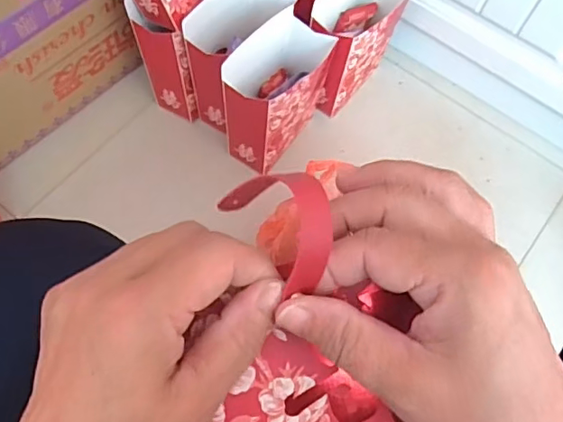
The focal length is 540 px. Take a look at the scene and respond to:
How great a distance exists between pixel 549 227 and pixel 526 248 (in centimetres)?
5.3

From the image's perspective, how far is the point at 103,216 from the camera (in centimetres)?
73.7

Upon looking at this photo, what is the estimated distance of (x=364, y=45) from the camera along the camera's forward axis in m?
0.74

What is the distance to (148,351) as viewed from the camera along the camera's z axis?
7.14 inches

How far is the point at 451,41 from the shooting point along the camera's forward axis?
0.83 m

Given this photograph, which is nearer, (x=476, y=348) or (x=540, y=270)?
(x=476, y=348)

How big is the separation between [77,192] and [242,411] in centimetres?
62.4

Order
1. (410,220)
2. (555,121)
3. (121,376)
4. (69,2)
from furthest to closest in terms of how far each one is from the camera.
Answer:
(555,121) → (69,2) → (410,220) → (121,376)

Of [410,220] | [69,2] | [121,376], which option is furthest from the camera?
[69,2]

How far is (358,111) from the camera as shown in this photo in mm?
883

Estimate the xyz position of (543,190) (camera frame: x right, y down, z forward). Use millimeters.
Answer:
(414, -33, 866)

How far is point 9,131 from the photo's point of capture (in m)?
0.75

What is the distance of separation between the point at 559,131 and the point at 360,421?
74.2 cm

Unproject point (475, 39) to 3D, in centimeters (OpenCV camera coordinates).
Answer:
(28.6, -25.3, 80.2)

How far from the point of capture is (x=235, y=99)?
69.0 centimetres

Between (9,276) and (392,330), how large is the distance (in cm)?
23.3

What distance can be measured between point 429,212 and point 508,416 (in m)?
0.07

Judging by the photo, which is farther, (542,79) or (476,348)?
(542,79)

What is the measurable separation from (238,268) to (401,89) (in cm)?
77.9

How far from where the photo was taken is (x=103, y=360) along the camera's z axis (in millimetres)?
179

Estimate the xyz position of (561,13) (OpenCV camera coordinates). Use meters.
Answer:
(0.355, -0.251, 0.693)

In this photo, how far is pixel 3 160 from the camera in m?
0.78
